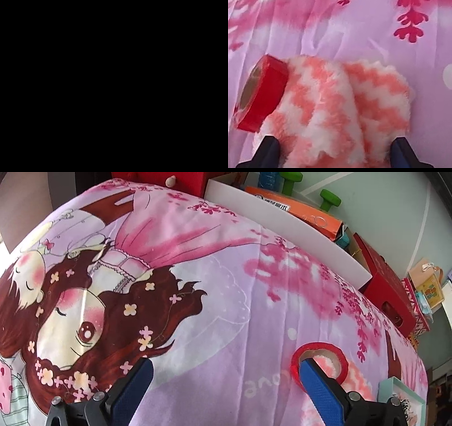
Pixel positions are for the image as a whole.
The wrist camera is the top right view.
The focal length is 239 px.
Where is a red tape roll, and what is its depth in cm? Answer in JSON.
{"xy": [262, 99], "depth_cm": 13.8}
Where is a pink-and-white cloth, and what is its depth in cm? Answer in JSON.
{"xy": [332, 115], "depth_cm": 11.3}
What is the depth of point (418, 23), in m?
0.184
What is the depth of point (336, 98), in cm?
11.9
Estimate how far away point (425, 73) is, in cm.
15.5
